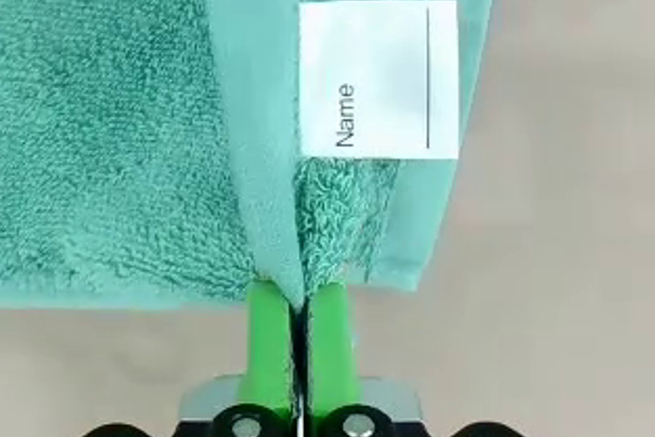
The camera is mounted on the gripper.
the green towel/the white label closer to camera = The white label
the white label width, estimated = 3.0 centimetres
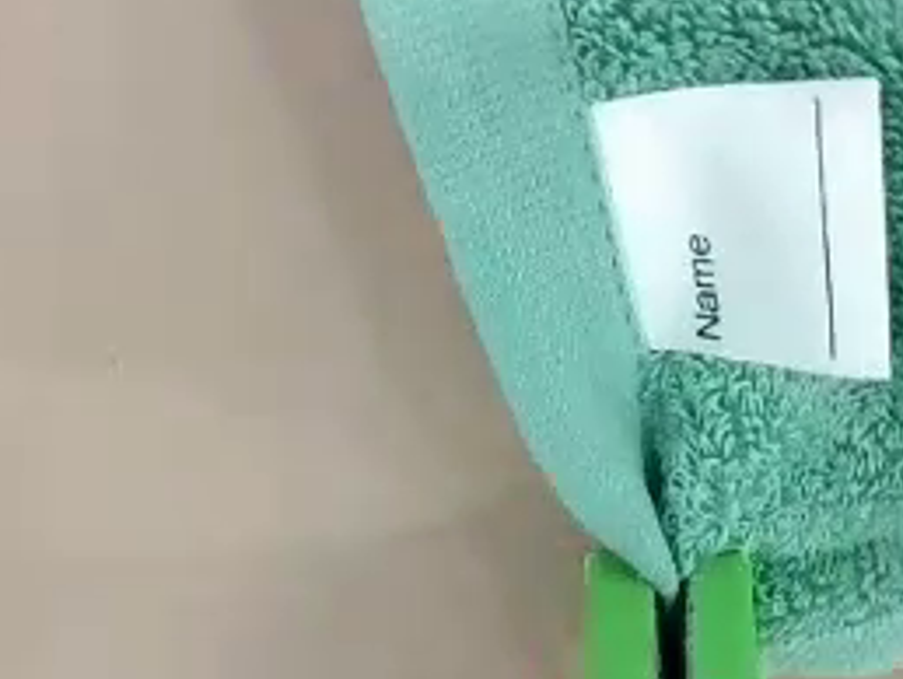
the white name label width, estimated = 2.9 centimetres
